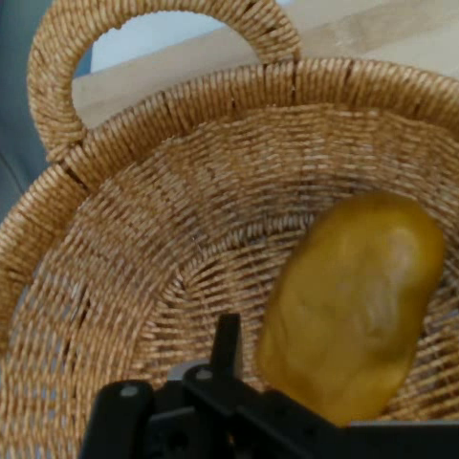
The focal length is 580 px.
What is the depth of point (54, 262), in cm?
25.1
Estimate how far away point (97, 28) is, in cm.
19.8
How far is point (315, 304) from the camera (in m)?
0.212
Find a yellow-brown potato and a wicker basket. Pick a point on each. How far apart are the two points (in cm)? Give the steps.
Yellow-brown potato: pixel (355, 301), depth ≈ 20.8 cm
Wicker basket: pixel (384, 81), depth ≈ 21.2 cm
Difference across the image ≈ 8.1 cm
Depth difference = 21.2 − 20.8 = 0.4 cm
Total distance = √(difference across the image² + depth difference²) = √(8.1² + 0.4²) = 8.1 cm
